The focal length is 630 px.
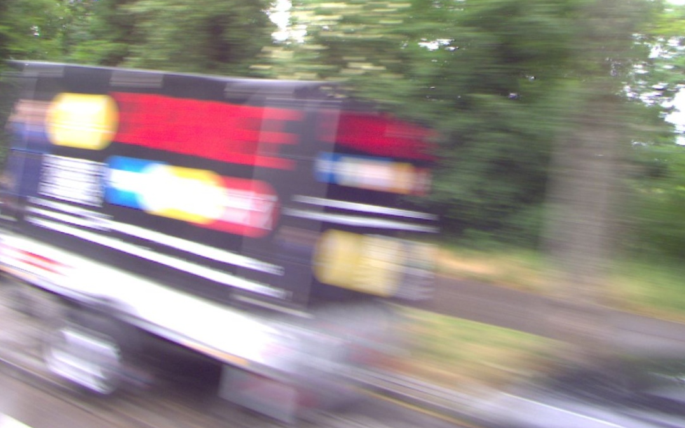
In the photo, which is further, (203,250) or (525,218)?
(525,218)

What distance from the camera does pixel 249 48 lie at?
14847 mm

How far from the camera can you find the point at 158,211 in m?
4.11

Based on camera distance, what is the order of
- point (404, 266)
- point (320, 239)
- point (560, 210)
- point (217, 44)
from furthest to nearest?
point (217, 44), point (560, 210), point (404, 266), point (320, 239)

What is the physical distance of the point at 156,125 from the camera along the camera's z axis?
4210 millimetres

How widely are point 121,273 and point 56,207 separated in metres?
0.88

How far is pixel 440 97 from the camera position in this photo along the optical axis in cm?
1424

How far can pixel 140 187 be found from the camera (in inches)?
168

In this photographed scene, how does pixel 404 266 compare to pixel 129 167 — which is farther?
pixel 404 266

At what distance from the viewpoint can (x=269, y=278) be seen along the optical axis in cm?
353

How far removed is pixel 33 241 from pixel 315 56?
8.06m

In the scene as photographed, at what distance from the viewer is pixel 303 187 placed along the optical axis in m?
3.56

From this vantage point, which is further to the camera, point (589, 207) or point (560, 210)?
point (560, 210)

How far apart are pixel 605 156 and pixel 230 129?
3432mm

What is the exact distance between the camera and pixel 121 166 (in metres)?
4.39

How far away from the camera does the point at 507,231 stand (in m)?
11.8

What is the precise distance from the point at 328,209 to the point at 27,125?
2796 millimetres

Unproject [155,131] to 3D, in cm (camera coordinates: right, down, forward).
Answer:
(-125, -53, 420)

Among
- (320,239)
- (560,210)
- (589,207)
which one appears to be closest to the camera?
(320,239)

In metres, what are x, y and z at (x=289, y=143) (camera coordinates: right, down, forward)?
(-0.30, -0.39, 3.56)

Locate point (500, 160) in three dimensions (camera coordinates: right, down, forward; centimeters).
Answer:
(323, -105, 1283)

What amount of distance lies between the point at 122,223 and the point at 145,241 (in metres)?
0.25

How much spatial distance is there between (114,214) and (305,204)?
159cm
